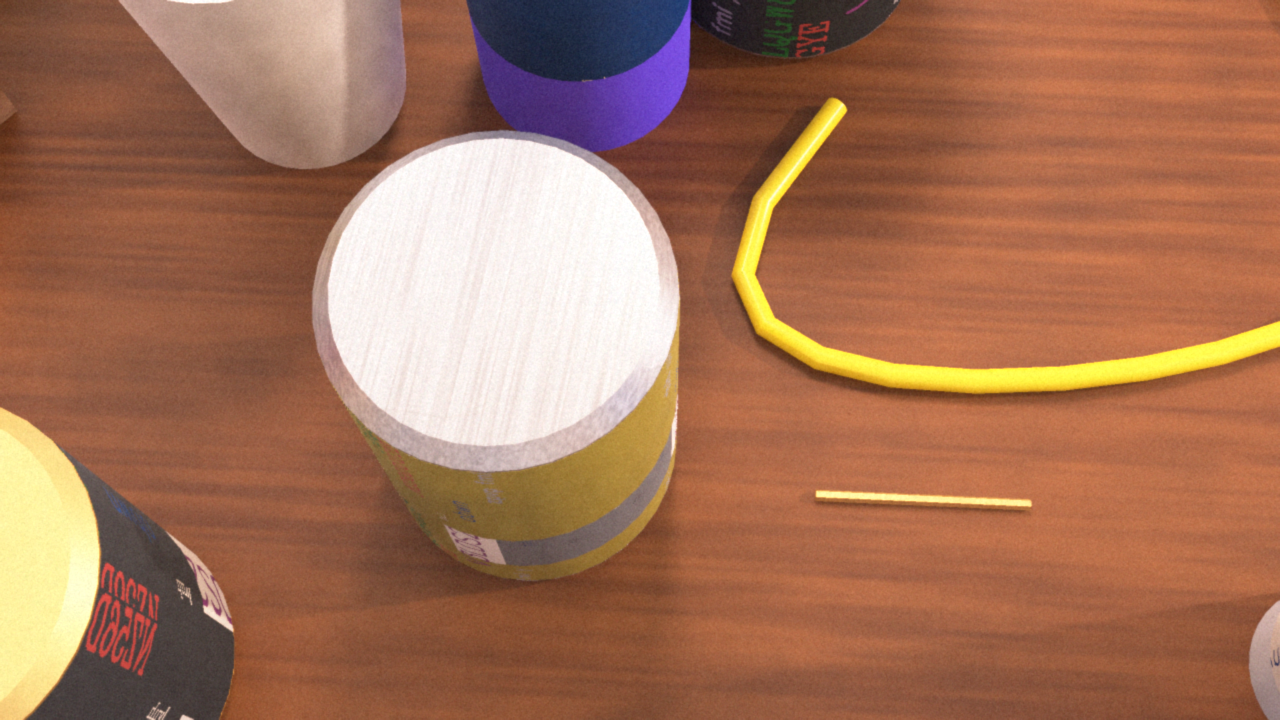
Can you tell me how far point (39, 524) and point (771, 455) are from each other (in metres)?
0.189

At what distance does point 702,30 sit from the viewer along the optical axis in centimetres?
46.1

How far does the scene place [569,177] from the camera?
12.74 inches

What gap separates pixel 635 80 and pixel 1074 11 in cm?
13.7

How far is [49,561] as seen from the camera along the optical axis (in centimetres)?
29.8

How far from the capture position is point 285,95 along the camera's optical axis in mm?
398

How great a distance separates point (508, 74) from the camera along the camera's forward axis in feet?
1.378

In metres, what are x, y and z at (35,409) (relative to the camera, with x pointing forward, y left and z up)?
(0.425, 0.162, -0.013)

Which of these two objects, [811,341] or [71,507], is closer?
[71,507]

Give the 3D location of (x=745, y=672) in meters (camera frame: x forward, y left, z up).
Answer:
(0.398, -0.026, -0.078)

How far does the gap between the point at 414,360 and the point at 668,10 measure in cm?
13.6

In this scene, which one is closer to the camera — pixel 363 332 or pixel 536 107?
pixel 363 332

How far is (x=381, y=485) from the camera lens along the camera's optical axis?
416 mm

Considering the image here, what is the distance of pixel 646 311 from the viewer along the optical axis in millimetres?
313

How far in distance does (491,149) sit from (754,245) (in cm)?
12.2

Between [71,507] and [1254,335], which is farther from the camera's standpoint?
[1254,335]

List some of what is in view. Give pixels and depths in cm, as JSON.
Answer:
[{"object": "can", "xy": [508, 348], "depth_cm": 31.1}]

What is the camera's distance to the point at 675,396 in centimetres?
35.9
